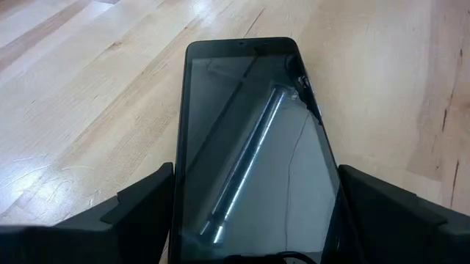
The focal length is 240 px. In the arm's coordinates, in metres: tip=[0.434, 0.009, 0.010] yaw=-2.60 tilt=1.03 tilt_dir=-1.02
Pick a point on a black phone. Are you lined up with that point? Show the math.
Black phone: pixel (252, 147)
Going straight down, the gripper lands at: (259, 176)
Error right in the image ≈ -0.003 m
Error up in the image ≈ 0.003 m
Image right, in the arm's axes = (cos(yaw), sin(yaw)) = (cos(-2.60), sin(-2.60)) = (-0.857, -0.516)
Image up, in the arm's axes = (-sin(yaw), cos(yaw)) = (0.516, -0.857)
Move = error right × image right + error up × image up = -0.003 × (-0.857, -0.516) + 0.003 × (0.516, -0.857) = (0.004, -0.001) m
Target = tip + move = (0.434, 0.009) + (0.004, -0.001) = (0.438, 0.008) m
Distance to move = √(0.004² + (-0.001)²) = 0.004 m
Lined up (within 0.02 m)? 0.004 < 0.02, so yes
